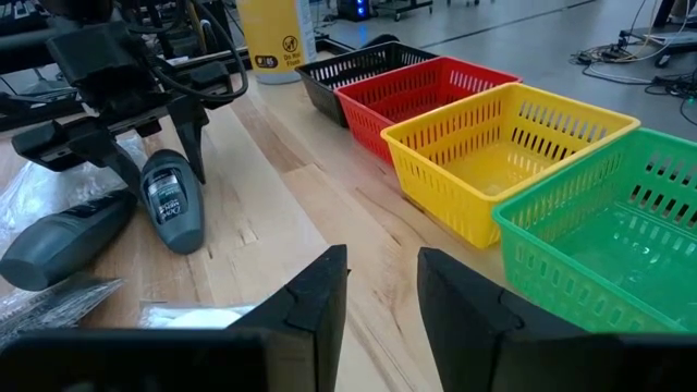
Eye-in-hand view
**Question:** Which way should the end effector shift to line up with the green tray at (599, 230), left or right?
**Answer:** Right.

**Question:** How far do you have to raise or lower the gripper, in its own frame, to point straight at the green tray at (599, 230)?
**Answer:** 53 mm down.

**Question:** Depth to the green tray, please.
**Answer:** About 249 mm.

